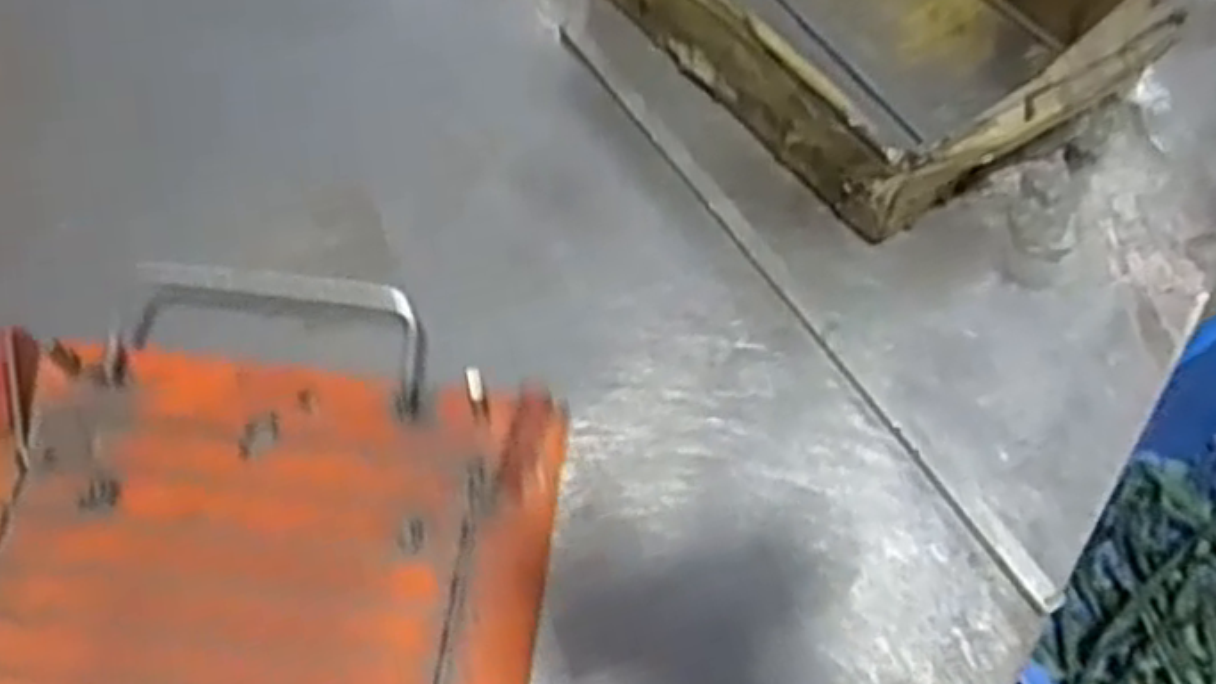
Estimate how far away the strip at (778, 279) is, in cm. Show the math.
Opposite edges: (564, 24), (1052, 609)
Real size ≈ 35.0 cm
Apparent size = √((1052 − 564)² + (609 − 24)²) = 762 px
Focal length ≈ 1230 px
Depth = focal length × real size ÷ apparent size = 1230 × 35.0 ÷ 762 = 56.5 cm
